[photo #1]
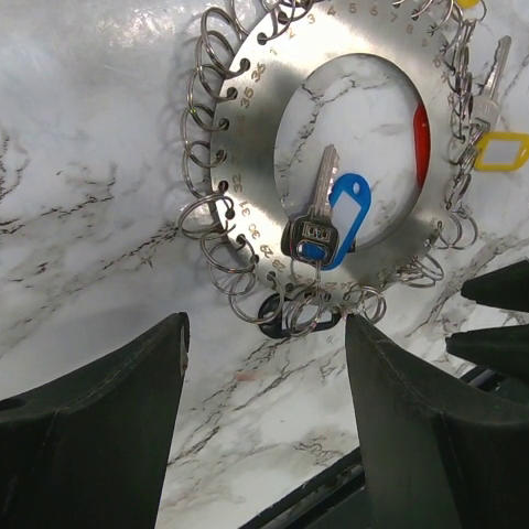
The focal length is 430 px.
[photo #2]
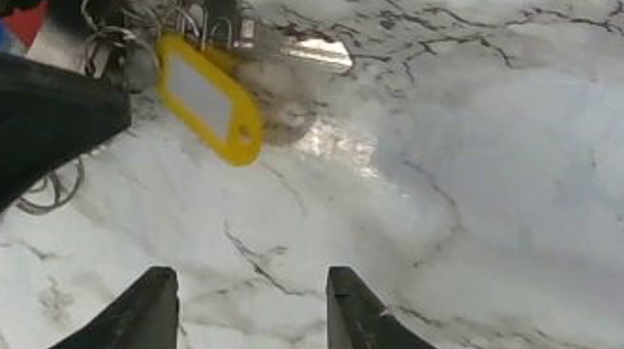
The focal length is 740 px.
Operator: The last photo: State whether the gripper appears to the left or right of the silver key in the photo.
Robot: right
